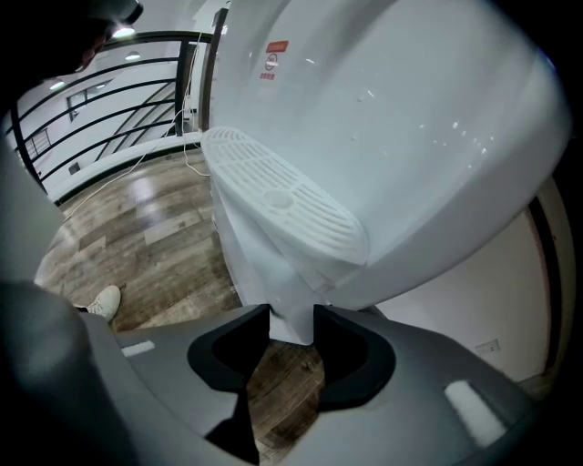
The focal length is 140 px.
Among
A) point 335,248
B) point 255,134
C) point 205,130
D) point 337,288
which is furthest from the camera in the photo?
point 205,130

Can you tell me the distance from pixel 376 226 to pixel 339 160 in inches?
1.96

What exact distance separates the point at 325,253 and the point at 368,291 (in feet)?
0.127

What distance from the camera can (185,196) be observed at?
2.048 ft

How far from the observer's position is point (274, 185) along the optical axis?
0.093m

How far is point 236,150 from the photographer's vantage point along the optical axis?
4.41 inches

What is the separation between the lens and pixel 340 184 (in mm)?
90

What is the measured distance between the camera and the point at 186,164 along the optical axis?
79.7cm

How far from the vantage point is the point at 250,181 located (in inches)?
3.46

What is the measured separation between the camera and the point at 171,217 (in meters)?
0.525

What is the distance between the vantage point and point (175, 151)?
856mm

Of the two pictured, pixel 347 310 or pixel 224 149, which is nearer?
pixel 347 310

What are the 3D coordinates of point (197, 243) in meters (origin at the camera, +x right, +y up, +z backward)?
(-0.386, -0.032, -0.498)

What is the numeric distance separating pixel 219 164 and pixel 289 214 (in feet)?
0.231

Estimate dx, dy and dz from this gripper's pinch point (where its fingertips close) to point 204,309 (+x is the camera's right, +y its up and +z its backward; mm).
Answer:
(-275, -189, -263)

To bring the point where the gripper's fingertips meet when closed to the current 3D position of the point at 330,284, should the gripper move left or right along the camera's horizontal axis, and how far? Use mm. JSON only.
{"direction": "right", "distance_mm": 37}

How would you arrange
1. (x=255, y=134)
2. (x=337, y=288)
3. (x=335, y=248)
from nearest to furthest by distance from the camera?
(x=335, y=248) < (x=337, y=288) < (x=255, y=134)

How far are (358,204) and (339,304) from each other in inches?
3.34

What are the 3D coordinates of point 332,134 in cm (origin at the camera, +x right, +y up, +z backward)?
(2.8, 6.9, -7.8)

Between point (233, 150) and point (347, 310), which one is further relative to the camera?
point (233, 150)

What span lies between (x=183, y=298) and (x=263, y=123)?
0.528 metres

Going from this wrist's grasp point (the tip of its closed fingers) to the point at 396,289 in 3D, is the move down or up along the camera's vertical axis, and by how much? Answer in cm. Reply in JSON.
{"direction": "up", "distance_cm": 2.4}

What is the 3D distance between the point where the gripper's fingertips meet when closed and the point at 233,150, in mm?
141

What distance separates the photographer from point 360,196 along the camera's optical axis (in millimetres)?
83

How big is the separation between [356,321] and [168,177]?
3.614 feet

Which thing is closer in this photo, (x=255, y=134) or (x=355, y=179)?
(x=355, y=179)

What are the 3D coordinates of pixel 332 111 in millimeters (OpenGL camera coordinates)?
(27, 83, -70)
